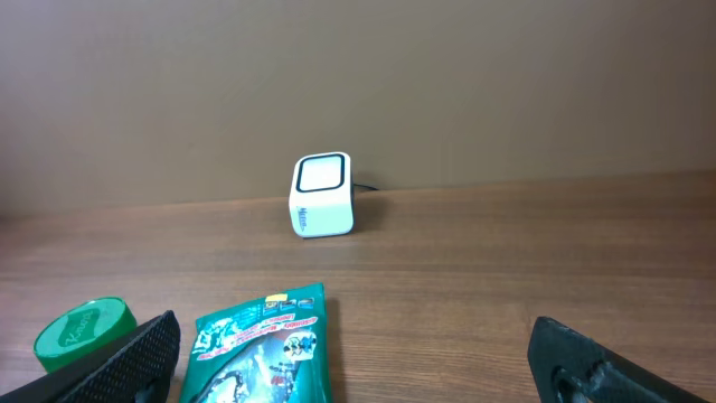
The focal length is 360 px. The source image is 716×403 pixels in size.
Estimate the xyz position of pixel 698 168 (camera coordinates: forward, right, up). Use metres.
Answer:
(0.530, 0.507, 0.047)

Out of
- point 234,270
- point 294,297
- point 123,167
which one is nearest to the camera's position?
point 294,297

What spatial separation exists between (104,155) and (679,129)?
98.8cm

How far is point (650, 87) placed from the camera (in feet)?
1.62

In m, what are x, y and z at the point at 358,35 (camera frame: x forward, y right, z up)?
(0.534, 0.006, 0.243)

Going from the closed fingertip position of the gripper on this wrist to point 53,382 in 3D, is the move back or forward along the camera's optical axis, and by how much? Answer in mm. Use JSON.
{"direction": "back", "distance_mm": 34}

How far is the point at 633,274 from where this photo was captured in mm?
357

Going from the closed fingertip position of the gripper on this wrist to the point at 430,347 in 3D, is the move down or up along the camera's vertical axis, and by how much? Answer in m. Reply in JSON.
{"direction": "down", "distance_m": 0.094}

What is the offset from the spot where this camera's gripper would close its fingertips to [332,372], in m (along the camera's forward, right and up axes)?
(0.215, -0.019, -0.112)

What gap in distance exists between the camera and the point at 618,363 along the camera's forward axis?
0.07 metres

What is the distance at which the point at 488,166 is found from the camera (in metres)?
0.59

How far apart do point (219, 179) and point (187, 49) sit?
0.23 m

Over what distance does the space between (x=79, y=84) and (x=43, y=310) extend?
0.42m

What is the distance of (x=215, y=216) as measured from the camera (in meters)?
0.66

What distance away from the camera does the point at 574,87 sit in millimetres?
512

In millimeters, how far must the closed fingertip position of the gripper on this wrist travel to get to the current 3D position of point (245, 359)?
253

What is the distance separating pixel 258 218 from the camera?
0.61m

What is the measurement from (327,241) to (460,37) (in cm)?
34.4

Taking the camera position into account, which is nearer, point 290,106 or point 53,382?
point 53,382

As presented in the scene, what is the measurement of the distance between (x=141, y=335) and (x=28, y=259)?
2.461 feet

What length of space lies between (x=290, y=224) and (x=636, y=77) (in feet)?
1.76

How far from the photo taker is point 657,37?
0.47 m

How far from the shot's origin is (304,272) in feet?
1.48

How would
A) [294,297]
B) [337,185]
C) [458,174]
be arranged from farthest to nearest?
[458,174]
[337,185]
[294,297]

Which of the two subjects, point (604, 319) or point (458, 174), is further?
point (458, 174)

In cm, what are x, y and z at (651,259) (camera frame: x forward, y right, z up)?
(37.5, 31.0, -6.1)

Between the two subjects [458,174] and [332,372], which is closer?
[332,372]
